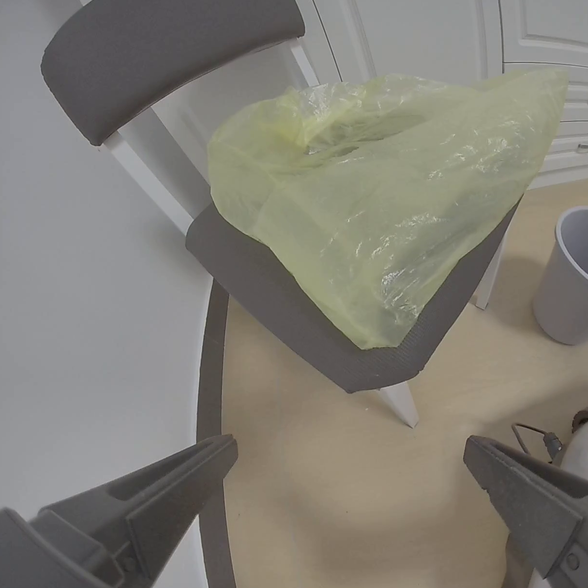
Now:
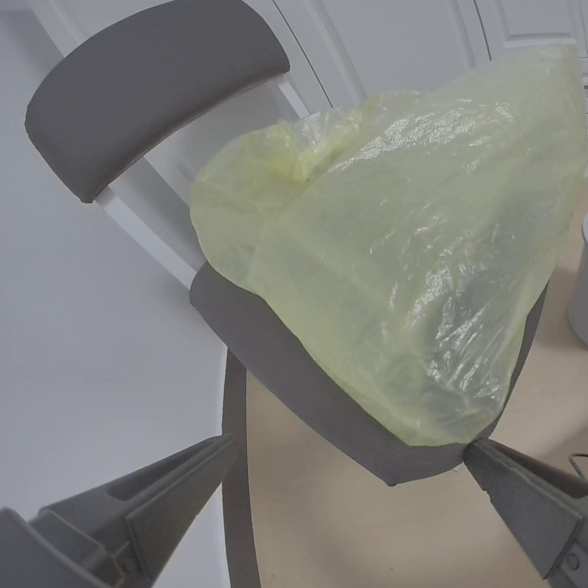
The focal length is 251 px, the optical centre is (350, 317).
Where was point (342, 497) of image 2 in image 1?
[308, 443]
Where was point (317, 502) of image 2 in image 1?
[284, 446]
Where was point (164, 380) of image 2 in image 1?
[149, 322]
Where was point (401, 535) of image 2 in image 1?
[358, 480]
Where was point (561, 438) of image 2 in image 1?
[509, 410]
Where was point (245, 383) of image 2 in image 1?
[225, 329]
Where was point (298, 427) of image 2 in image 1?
[272, 376]
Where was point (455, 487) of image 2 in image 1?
[411, 442]
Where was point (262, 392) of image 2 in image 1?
[240, 341]
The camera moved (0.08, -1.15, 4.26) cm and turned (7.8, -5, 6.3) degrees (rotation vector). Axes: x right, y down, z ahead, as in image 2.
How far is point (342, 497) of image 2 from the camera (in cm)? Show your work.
In image 1: (308, 443)
Lens distortion: too large to triangulate
Depth ≈ 47.7 cm
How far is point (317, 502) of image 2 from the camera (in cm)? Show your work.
In image 1: (284, 446)
Lens distortion: too large to triangulate
Depth ≈ 49.0 cm
